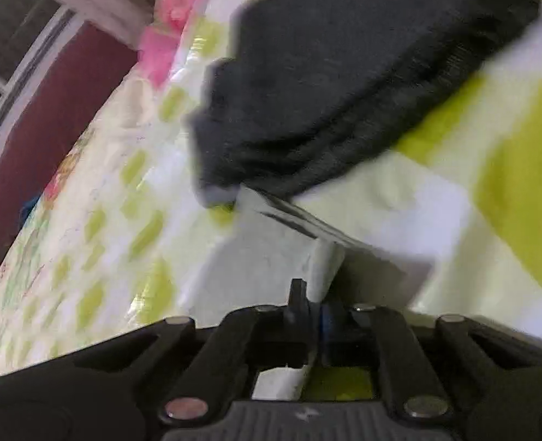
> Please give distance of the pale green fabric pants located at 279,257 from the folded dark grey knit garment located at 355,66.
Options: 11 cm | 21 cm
11 cm
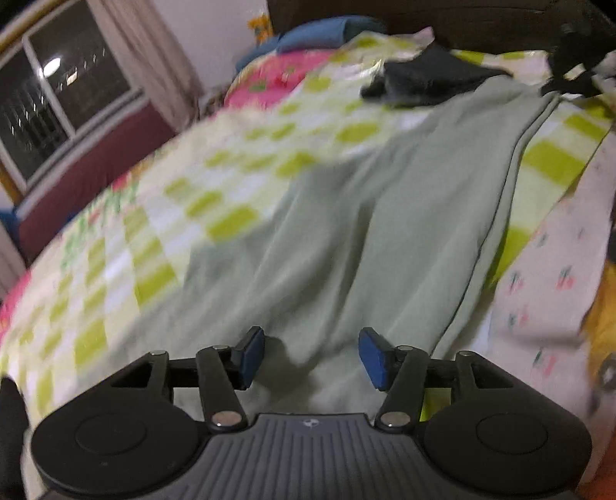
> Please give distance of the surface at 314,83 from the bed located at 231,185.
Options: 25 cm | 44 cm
44 cm
